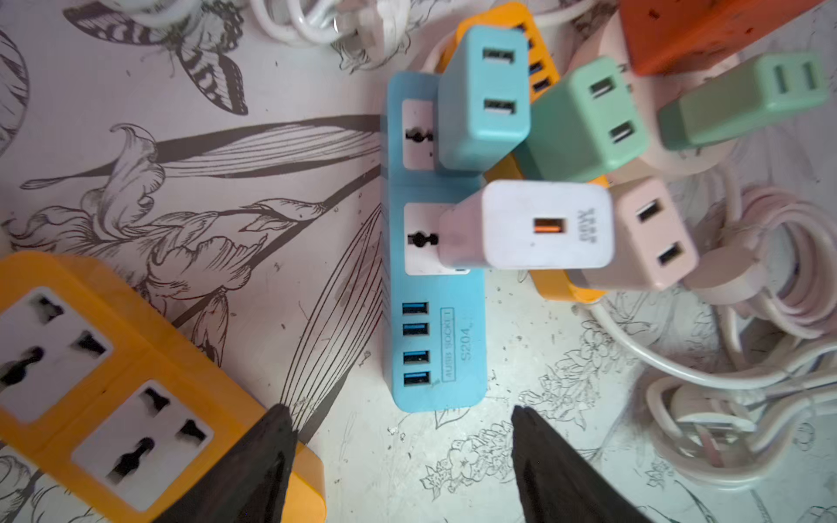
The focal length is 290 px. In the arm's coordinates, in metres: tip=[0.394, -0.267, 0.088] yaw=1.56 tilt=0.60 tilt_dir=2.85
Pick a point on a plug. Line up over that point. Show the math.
Plug: pixel (655, 256)
Where the gripper would land: (389, 380)
Offset right in the picture ≈ 0.102 m
Offset up in the picture ≈ 0.051 m
Picture right, in the arm's axes = (cos(yaw), sin(yaw)) = (cos(1.56), sin(1.56)) = (0.011, 1.000)
Picture up, in the arm's axes = (-sin(yaw), cos(yaw)) = (-1.000, 0.011)
Move = offset right · picture right + offset up · picture up = 0.102 · (0.011, 1.000) + 0.051 · (-1.000, 0.011) = (-0.050, 0.103) m
Goal = tip + move = (0.394, -0.267) + (-0.050, 0.103) = (0.344, -0.164) m
Distance to move = √((-0.050)² + 0.103²) = 0.114 m
Lined up before moving (within 0.02 m)? 0.114 ≥ 0.02, so no
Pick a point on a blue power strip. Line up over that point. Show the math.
Blue power strip: pixel (434, 336)
Where the gripper would land: (389, 380)
Offset right in the picture ≈ 0.023 m
Offset up in the picture ≈ 0.018 m
Picture right, in the arm's axes = (cos(yaw), sin(yaw)) = (cos(1.56), sin(1.56)) = (0.011, 1.000)
Picture up, in the arm's axes = (-sin(yaw), cos(yaw)) = (-1.000, 0.011)
Move = offset right · picture right + offset up · picture up = 0.023 · (0.011, 1.000) + 0.018 · (-1.000, 0.011) = (-0.018, 0.023) m
Goal = tip + move = (0.394, -0.267) + (-0.018, 0.023) = (0.376, -0.244) m
Distance to move = √((-0.018)² + 0.023²) = 0.029 m
Lined up before moving (within 0.02 m)? 0.029 ≥ 0.02, so no
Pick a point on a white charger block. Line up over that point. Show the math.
White charger block: pixel (527, 224)
Where the gripper would land: (389, 380)
Offset right in the picture ≈ 0.043 m
Offset up in the picture ≈ 0.060 m
Picture right, in the arm's axes = (cos(yaw), sin(yaw)) = (cos(1.56), sin(1.56)) = (0.011, 1.000)
Picture up, in the arm's axes = (-sin(yaw), cos(yaw)) = (-1.000, 0.011)
Move = offset right · picture right + offset up · picture up = 0.043 · (0.011, 1.000) + 0.060 · (-1.000, 0.011) = (-0.060, 0.044) m
Goal = tip + move = (0.394, -0.267) + (-0.060, 0.044) = (0.334, -0.223) m
Distance to move = √((-0.060)² + 0.044²) = 0.074 m
Lined up before moving (within 0.02 m)? 0.074 ≥ 0.02, so no
